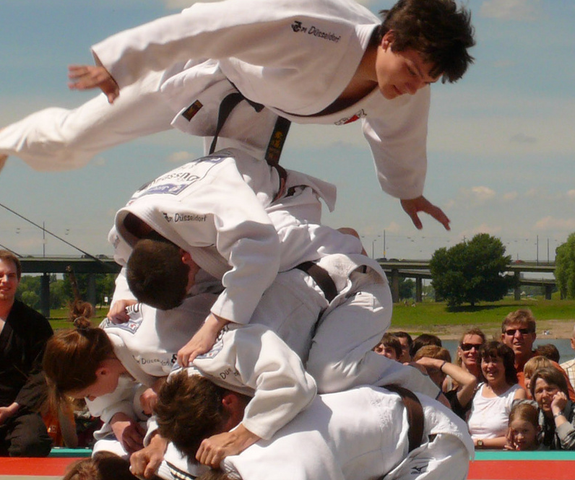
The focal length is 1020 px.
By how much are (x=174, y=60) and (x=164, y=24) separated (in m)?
0.10

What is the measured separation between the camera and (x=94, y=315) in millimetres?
4145

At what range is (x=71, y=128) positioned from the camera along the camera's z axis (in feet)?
10.5

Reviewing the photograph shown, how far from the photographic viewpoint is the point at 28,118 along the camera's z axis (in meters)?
3.26

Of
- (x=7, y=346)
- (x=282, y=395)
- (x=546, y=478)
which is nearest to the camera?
(x=282, y=395)

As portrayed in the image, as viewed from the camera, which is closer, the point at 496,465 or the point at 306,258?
the point at 306,258

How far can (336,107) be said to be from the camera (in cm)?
319

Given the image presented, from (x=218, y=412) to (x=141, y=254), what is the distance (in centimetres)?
54

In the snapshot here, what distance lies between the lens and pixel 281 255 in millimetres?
3172

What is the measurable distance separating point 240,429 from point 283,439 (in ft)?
0.47

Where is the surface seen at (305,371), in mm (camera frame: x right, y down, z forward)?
(55, 396, 3060)

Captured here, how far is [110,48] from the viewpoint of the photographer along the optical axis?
2754 millimetres

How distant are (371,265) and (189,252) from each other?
0.64 metres

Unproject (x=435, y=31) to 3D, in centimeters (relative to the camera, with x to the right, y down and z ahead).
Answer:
(42, -59, 295)

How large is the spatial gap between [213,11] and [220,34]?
2.9 inches

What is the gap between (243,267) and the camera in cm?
296

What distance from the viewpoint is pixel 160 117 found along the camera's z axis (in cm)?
340

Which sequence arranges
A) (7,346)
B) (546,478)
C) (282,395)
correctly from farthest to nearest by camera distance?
(7,346) → (546,478) → (282,395)

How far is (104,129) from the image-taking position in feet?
10.6

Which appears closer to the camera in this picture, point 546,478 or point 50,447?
point 546,478

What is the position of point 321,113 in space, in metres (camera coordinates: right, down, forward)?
(0.10, -0.40, 3.21)

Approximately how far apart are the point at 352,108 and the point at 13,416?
4542 millimetres
